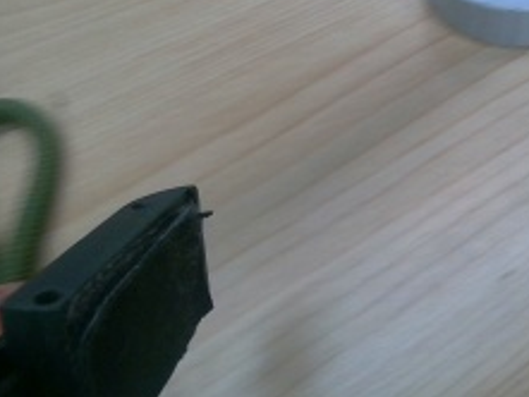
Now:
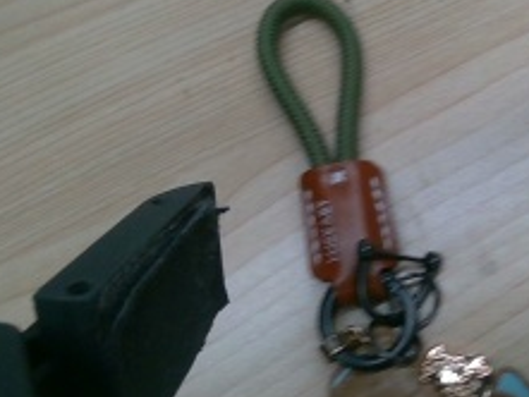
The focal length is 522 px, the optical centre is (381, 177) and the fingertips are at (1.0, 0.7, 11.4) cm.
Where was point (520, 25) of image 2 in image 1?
[240, 116]
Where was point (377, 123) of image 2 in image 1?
[66, 236]
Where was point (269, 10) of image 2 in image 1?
out of view
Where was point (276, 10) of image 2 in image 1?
out of view
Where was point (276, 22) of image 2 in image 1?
out of view
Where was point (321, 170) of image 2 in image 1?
out of view
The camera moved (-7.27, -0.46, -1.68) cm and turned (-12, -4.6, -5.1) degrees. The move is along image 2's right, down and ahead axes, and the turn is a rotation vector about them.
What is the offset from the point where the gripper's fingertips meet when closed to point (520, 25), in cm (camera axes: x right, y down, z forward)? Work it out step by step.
In image 1: (240, 116)
Lens distortion: small
Without the rotation = (240, 116) rotated by (12, 4.6, 5.1) degrees = (289, -8)
Parallax in x = 289 − 520 = -231 px
Pixels from centre = 289 − 381 = -92 px
Depth = (focal length × move right − pixels from centre × move ahead) ÷ parallax = (522 × (-7.27) − (-92) × (-1.68)) ÷ (-231) = (-3794.94 − 154.56) ÷ (-231) = -3949.5 ÷ (-231) = 17.1 cm
Right of the camera = (x − centre x) × depth ÷ focal length = (520 − 381) × 17.1 ÷ 522 = 4.6 cm
Down from the camera = (y − centre y) × depth ÷ focal length = (25 − 177) × 17.1 ÷ 522 = -5.0 cm
From the fingertips = (right, down, depth) − fingertips = (4.6, -5.0, 17.1) − (1.0, 0.7, 11.4) = (3.6, -5.7, 5.7) cm
Between the fingers? no
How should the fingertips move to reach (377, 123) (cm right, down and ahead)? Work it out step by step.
In image 1: (66, 236)
Lens distortion: small
Without the rotation = (66, 236) rotated by (12, 4.6, 5.1) degrees = (121, 101)
Parallax in x = 121 − 377 = -256 px
Pixels from centre = 121 − 381 = -260 px
Depth = (focal length × move right − pixels from centre × move ahead) ÷ parallax = (522 × (-7.27) − (-260) × (-1.68)) ÷ (-256) = (-3794.94 − 436.8) ÷ (-256) = -4231.74 ÷ (-256) = 16.5 cm
Right of the camera = (x − centre x) × depth ÷ focal length = (377 − 381) × 16.5 ÷ 522 = -0.1 cm
Down from the camera = (y − centre y) × depth ÷ focal length = (123 − 177) × 16.5 ÷ 522 = -1.7 cm
From the fingertips = (right, down, depth) − fingertips = (-0.1, -1.7, 16.5) − (1.0, 0.7, 11.4) = (-1.1, -2.4, 5.1) cm
Between the fingers? no
